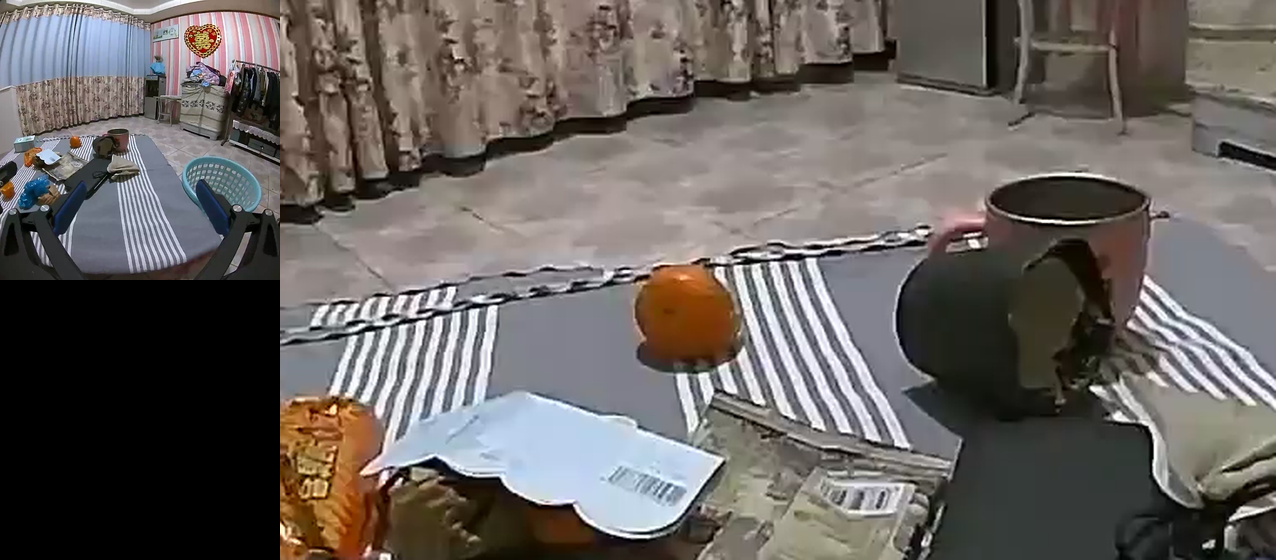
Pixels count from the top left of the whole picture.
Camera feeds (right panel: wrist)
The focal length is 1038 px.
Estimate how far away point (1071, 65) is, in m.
2.757
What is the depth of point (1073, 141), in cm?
245.0
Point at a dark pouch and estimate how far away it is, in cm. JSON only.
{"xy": [1004, 327], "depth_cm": 39.2}
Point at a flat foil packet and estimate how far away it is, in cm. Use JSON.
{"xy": [795, 540], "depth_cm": 33.4}
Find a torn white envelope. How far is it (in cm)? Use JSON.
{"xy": [558, 480], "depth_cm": 32.2}
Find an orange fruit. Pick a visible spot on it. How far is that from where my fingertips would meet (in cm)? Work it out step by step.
Where the fingertips would meet: at (790, 543), depth: about 13.1 cm
Orange fruit: at (688, 314), depth: about 48.3 cm
Forward = object depth - fingertip depth = 48.3 - 13.1 = 35.2 cm
Right of the fingertips: about -4.9 cm
Down from the fingertips: about -1.6 cm
Distance = sqrt(forward^2 + right^2 + down^2) = sqrt(35.2^2 + (-4.9)^2 + (-1.6)^2) = 35.6 cm
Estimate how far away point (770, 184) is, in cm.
228.1
